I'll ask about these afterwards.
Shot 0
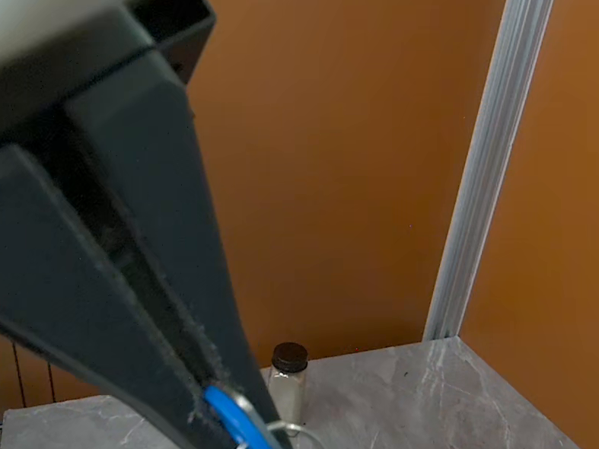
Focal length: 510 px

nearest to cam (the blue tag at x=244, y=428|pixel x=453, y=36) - The blue tag at x=244, y=428.
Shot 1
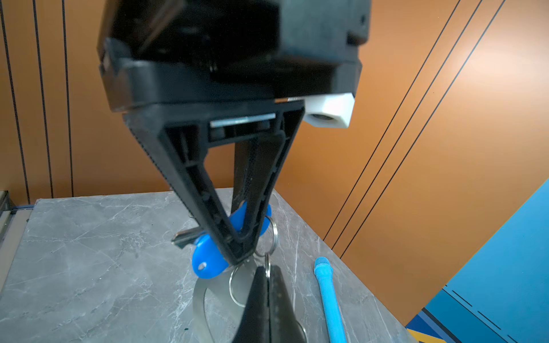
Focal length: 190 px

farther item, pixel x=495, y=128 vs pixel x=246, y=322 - Pixel x=495, y=128.
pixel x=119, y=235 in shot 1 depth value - 42.7 cm.
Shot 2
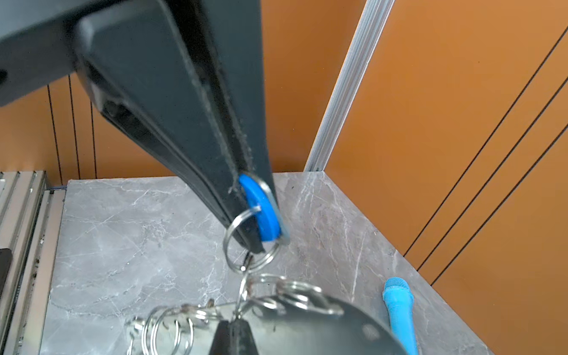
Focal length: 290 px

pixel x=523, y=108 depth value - 53.6 cm.
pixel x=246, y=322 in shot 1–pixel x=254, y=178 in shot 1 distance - 5.6 cm.
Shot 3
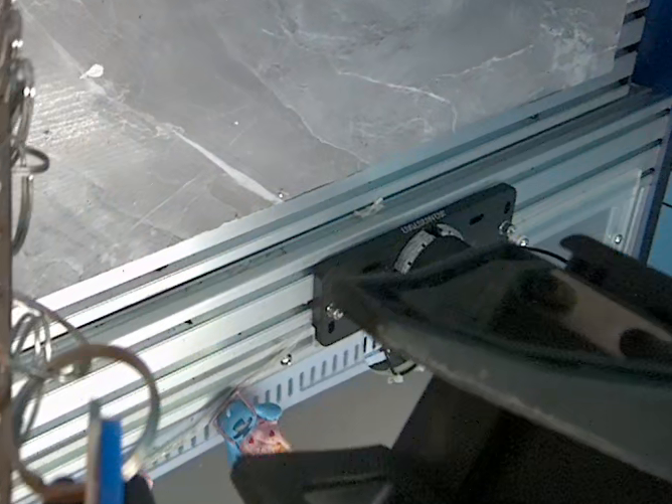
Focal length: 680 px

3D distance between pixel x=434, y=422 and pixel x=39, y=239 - 23.9 cm.
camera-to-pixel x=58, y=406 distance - 42.6 cm.
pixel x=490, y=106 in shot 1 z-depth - 39.1 cm.
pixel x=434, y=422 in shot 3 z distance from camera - 20.7 cm.
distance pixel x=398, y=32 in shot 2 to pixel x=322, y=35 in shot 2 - 16.9 cm.
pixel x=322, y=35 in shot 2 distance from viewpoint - 70.9 cm.
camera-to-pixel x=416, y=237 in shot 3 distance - 57.4 cm.
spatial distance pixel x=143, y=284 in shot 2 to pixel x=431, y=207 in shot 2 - 58.5 cm.
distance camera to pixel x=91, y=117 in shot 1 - 44.8 cm.
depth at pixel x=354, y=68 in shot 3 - 45.8 cm.
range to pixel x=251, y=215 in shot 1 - 10.1 cm.
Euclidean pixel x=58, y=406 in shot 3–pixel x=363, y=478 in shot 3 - 30.7 cm.
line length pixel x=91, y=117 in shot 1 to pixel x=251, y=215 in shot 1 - 54.6 cm.
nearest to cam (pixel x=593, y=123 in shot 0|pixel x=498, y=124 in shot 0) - Pixel x=593, y=123 in shot 0.
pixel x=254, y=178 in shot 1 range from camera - 10.0 cm.
